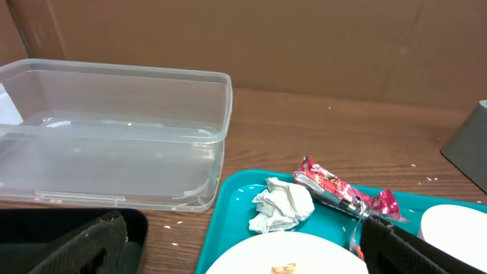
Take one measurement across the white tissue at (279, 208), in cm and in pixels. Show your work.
True span ≈ 6.3 cm
Endpoints: (252, 200), (307, 217)
Span in the image = √((307 - 252)² + (217 - 200)²) = 58 px
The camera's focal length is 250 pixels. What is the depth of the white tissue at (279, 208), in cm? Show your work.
Distance = focal length · true span / span in the image = 250 · 6.3 / 58 = 27.2 cm
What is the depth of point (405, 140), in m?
0.477
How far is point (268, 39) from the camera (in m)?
0.553
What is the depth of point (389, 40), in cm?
54.3
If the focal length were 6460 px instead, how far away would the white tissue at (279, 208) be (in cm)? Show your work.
Distance = focal length · true span / span in the image = 6460 · 6.3 / 58 = 701.7 cm
